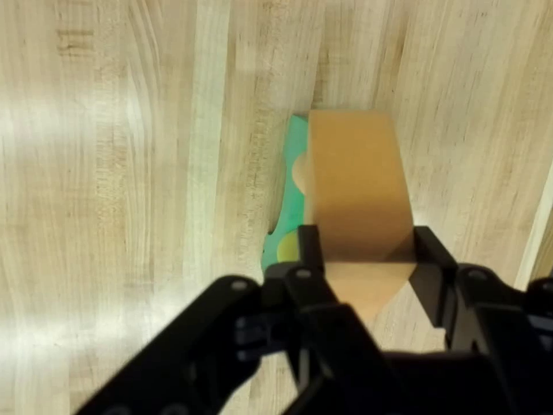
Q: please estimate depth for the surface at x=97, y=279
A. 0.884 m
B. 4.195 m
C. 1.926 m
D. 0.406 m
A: D
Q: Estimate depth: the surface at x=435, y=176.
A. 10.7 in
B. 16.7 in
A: B
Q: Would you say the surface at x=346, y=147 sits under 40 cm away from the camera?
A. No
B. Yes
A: B
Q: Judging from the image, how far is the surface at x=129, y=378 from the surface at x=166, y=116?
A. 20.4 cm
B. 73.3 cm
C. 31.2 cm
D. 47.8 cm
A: C
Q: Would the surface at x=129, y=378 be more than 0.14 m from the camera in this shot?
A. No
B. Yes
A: A
